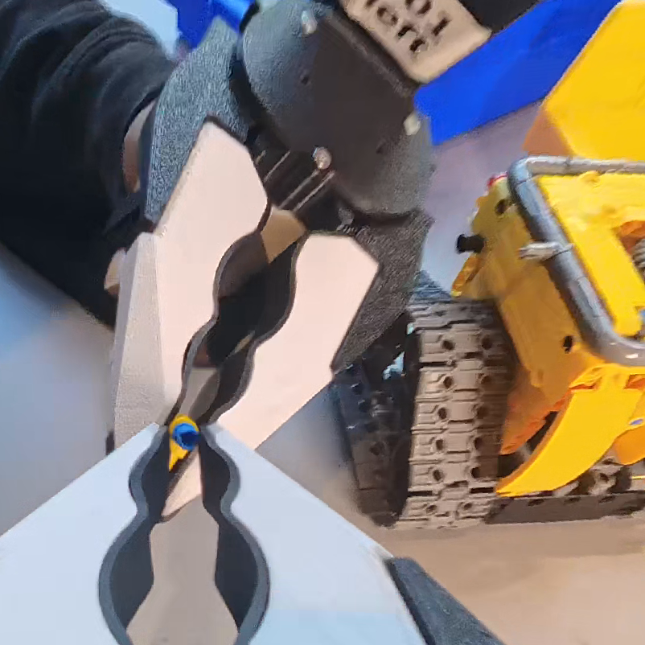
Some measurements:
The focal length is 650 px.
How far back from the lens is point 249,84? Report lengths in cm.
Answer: 20.0
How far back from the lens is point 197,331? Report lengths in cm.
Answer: 16.4
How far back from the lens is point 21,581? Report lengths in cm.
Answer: 7.7
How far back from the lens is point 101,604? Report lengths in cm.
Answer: 7.5
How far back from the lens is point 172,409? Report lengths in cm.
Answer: 15.1
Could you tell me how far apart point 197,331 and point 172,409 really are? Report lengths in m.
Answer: 0.022
